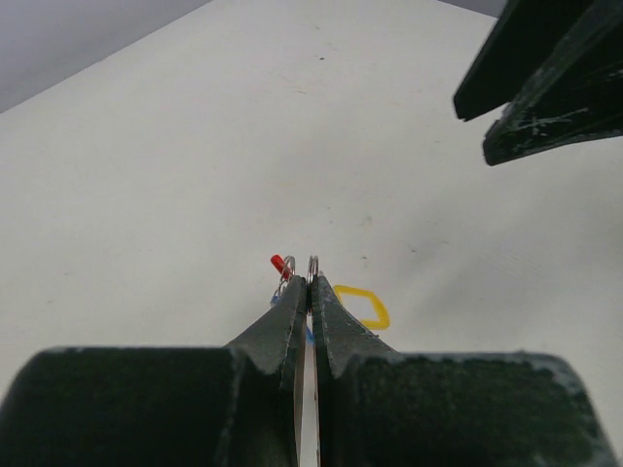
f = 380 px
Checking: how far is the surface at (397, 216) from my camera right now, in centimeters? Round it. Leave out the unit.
35

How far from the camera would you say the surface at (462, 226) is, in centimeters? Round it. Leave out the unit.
34

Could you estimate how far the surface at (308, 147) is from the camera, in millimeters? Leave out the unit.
411

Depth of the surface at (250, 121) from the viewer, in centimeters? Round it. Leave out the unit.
44

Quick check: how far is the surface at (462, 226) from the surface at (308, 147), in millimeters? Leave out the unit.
178

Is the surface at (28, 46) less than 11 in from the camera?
no

